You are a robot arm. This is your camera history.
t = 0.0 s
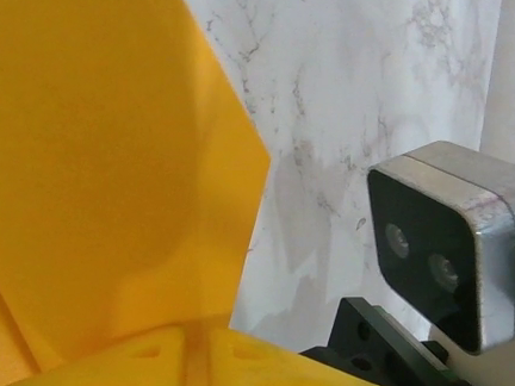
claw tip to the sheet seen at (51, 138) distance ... 5.1 cm
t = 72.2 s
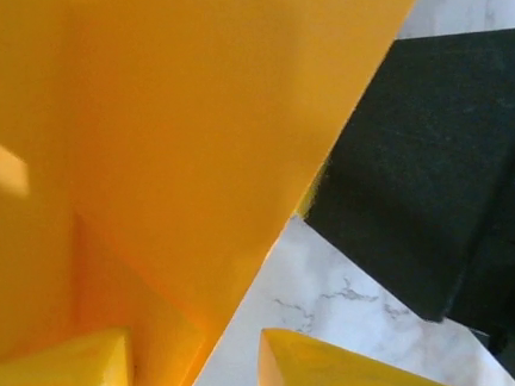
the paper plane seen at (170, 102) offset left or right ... Left: 0.6 cm
